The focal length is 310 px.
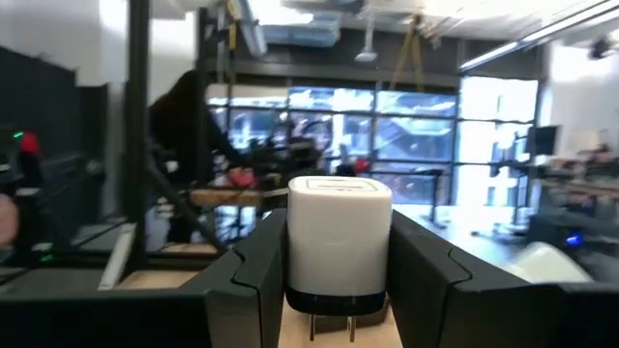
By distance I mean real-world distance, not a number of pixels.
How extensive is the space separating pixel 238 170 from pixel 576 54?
196.80 inches

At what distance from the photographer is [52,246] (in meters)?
0.734

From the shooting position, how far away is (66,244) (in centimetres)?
75.8

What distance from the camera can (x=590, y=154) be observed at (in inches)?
117.64

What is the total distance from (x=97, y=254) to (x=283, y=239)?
0.838 metres

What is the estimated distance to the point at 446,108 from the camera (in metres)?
4.593

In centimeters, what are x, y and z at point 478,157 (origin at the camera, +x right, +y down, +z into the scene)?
(252.9, -20.7, 464.3)

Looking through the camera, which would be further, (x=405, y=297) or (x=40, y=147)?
(x=40, y=147)

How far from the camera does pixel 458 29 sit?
415.3 centimetres

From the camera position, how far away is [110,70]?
342.7 centimetres

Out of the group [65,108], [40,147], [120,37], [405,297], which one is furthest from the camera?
[120,37]

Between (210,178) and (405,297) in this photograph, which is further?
(210,178)

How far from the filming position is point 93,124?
10.870ft

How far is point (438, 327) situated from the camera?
6.5 centimetres

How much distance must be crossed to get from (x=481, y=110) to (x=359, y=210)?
206.63 inches

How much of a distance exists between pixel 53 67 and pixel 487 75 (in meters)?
5.234

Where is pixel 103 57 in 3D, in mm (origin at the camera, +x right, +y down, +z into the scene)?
(-2205, -1222, 3355)

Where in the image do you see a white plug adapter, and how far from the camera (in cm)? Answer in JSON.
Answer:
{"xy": [338, 243], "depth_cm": 9.0}
